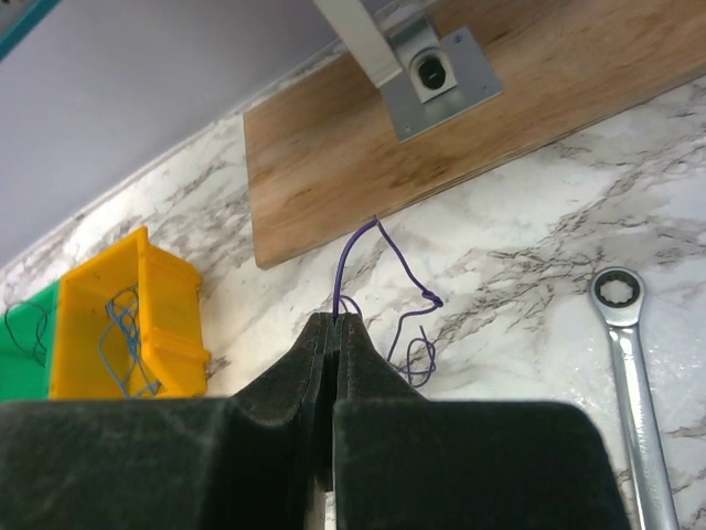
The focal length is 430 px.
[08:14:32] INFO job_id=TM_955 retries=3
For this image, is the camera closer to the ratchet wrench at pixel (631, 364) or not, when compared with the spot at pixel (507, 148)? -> Yep.
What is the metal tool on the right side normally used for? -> Turning nuts and bolts
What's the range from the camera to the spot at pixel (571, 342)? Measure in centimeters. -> Around 28.8 centimeters.
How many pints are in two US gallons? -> 16 US pints
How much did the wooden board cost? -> I can't tell from the photo what the wooden board cost.
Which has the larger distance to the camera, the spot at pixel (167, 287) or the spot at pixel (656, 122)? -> The spot at pixel (167, 287).
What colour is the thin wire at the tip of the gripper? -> The wire is purple.
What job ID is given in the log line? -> The job ID is TM_955.
